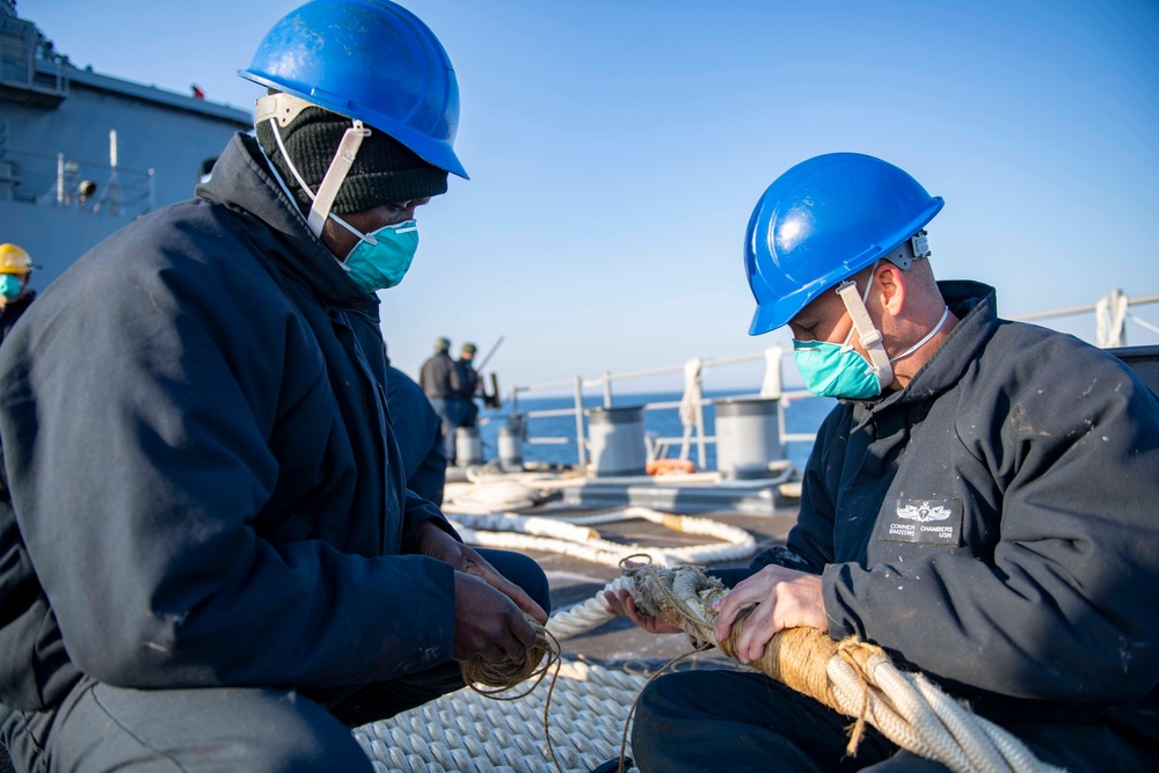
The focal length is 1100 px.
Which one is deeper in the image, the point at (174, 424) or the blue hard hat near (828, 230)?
the blue hard hat near (828, 230)
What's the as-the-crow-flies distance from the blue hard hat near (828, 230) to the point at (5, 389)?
1.05 metres
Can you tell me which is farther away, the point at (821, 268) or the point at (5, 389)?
the point at (821, 268)
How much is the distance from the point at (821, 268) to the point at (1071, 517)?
0.47 metres
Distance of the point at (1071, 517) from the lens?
1.26 metres
